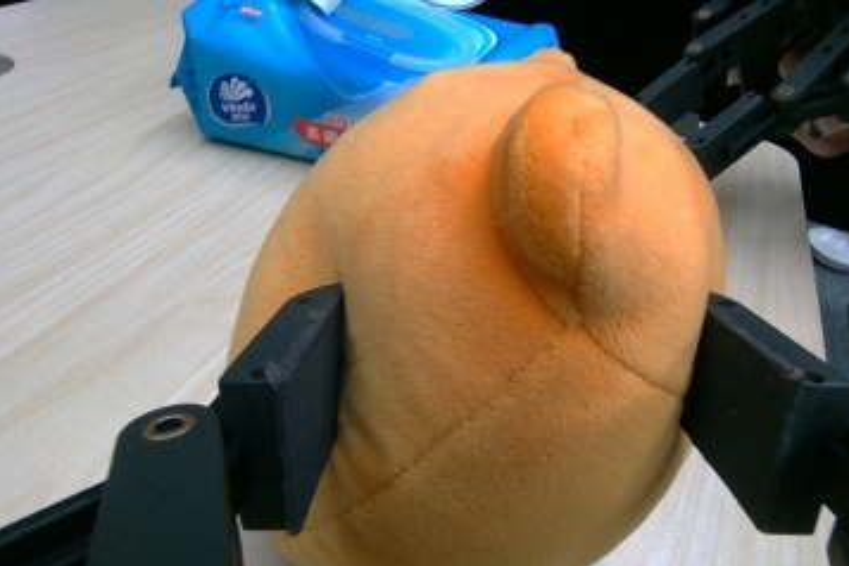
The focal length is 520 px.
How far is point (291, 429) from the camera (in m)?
0.07
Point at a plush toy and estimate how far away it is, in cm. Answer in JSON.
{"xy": [500, 210], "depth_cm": 7.4}
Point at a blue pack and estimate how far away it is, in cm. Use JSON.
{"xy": [291, 65], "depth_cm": 25.0}
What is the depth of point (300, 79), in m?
0.25
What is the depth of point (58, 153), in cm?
26.8
